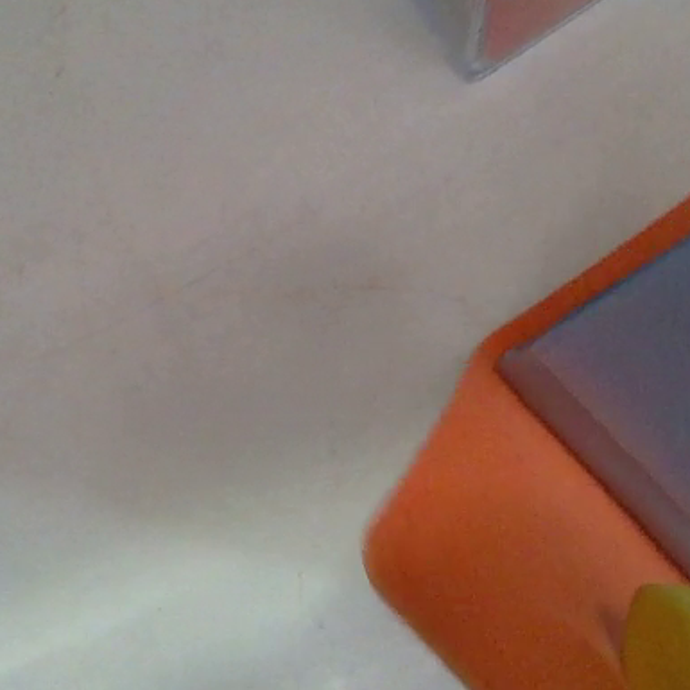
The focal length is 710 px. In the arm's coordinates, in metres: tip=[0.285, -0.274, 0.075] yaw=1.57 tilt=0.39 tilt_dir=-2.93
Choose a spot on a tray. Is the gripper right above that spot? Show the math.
Tray: pixel (479, 33)
Where the gripper would land: (289, 506)
Offset right in the picture: about 0.036 m
Offset up in the picture: about 0.092 m
Picture right, in the arm's axes = (cos(yaw), sin(yaw)) = (cos(1.57), sin(1.57)) = (0.001, 1.000)
Picture up, in the arm's axes = (-sin(yaw), cos(yaw)) = (-1.000, 0.001)
Move = offset right * picture right + offset up * picture up = 0.036 * (0.001, 1.000) + 0.092 * (-1.000, 0.001) = (-0.092, 0.036) m
Goal = tip + move = (0.285, -0.274) + (-0.092, 0.036) = (0.193, -0.238) m
Length of the move = sqrt((-0.092)^2 + 0.036^2) = 0.099 m
Lined up (within 0.02 m)? 0.099 >= 0.02, so no
